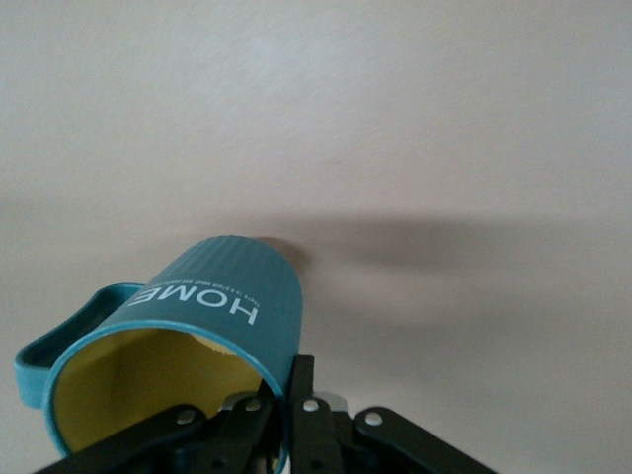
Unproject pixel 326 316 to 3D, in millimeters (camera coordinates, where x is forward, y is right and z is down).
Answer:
(245, 5, 50)

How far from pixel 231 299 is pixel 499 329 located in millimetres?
184

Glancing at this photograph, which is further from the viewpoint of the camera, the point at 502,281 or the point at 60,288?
the point at 60,288

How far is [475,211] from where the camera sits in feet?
0.73

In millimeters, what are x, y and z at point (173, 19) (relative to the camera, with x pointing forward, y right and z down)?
(211, -81, -123)

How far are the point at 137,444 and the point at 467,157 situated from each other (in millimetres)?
204

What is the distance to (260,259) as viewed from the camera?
169mm

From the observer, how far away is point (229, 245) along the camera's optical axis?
17.2cm

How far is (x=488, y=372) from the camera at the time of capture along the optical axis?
246 mm

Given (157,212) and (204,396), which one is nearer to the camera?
(204,396)

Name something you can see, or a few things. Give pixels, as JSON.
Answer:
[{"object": "teal cup", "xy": [189, 337]}]

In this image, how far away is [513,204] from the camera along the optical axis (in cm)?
22.1

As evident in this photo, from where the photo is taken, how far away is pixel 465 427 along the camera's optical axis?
25.6 centimetres

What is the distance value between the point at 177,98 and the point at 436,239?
174 millimetres

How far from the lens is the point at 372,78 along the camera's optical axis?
21.1 cm

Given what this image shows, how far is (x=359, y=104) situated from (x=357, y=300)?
118mm

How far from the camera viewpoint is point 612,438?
250mm

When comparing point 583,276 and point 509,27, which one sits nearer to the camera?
point 509,27
